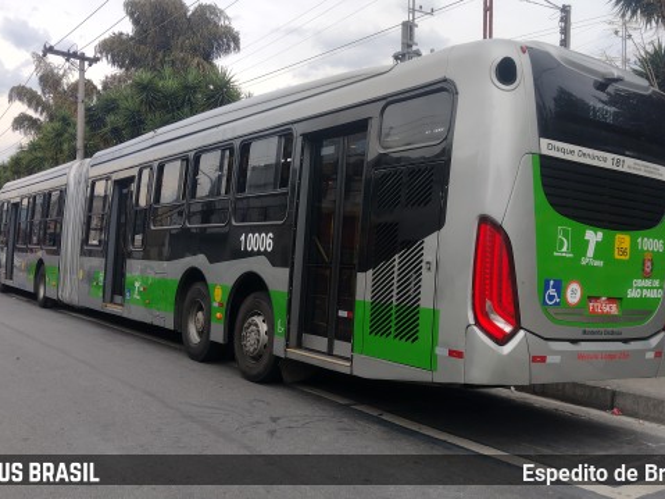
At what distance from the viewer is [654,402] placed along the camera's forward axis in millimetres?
6899

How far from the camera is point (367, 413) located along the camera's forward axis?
21.8 feet

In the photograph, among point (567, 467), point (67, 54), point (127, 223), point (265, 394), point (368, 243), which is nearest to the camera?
point (567, 467)

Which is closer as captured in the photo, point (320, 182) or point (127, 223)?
point (320, 182)

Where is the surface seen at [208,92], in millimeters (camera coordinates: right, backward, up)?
(-4120, -22942, 5232)

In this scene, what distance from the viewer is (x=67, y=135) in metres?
32.5

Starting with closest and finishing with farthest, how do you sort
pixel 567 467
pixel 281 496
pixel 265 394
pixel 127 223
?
pixel 281 496 → pixel 567 467 → pixel 265 394 → pixel 127 223

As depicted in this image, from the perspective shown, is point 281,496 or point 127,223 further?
point 127,223

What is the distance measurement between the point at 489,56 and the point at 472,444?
3137mm

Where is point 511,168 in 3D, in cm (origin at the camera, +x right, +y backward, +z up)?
(134, -515, 60)

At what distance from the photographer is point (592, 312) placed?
5611 millimetres

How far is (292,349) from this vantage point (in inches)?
279

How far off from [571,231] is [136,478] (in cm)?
375

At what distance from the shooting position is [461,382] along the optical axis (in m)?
5.14

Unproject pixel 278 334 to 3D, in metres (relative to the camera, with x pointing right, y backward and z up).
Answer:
(-0.57, -7.25, -0.89)

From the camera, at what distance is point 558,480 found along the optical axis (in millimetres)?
4912

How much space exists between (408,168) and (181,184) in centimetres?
482

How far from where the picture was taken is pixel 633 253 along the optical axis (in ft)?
19.5

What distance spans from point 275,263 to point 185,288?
258 cm

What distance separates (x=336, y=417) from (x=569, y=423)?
7.50 ft

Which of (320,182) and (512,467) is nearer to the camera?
(512,467)

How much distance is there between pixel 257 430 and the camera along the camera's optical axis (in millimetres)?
5926

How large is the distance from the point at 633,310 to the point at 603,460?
4.32 feet
